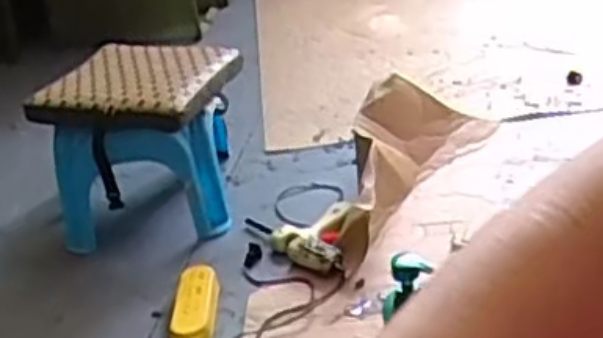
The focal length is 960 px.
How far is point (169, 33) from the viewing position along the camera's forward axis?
261.2 centimetres

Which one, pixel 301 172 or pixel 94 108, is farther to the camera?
pixel 301 172

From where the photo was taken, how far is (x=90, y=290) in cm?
157.4

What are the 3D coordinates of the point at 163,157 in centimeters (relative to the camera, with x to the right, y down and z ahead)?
(-22.6, -1.9, 159.1)

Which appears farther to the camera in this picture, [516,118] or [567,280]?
[516,118]

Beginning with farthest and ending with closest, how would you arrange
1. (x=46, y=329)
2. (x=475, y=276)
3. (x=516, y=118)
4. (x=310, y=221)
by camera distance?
(x=516, y=118), (x=310, y=221), (x=46, y=329), (x=475, y=276)

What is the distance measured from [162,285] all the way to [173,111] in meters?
0.275

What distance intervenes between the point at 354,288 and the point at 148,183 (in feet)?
1.357

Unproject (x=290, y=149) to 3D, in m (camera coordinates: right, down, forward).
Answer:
(-0.022, -0.039, 1.904)

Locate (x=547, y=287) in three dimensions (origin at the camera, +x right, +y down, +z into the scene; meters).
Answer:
(0.090, 0.043, 0.346)

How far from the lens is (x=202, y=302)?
1436 millimetres

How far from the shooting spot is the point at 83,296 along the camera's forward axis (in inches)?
61.61

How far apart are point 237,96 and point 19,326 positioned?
2.288 ft

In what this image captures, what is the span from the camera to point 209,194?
5.440 feet

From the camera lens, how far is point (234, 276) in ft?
4.970

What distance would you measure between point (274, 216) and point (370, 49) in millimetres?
741

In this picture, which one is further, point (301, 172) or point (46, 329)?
point (301, 172)

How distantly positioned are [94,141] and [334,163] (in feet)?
1.566

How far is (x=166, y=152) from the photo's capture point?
1.588 m

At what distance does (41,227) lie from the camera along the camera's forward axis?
1.700 m

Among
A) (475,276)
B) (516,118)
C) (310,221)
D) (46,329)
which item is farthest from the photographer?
(516,118)

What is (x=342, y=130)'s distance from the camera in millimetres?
1943

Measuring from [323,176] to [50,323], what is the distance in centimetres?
55.0
